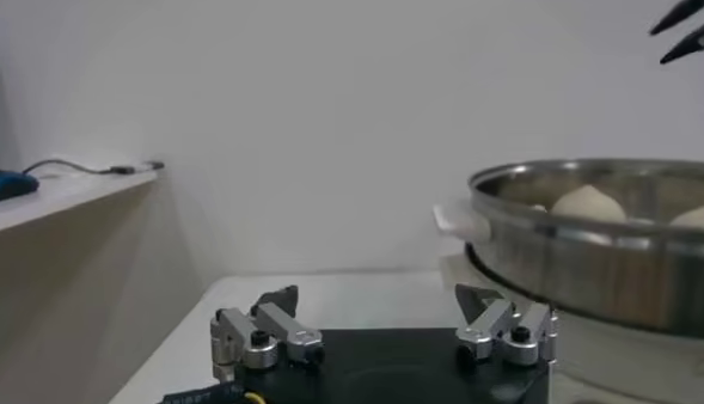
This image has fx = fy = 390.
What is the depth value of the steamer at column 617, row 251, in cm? 25.2cm
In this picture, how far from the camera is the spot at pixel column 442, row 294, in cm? 61.8cm
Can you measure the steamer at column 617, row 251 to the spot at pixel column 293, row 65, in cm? 55.5cm
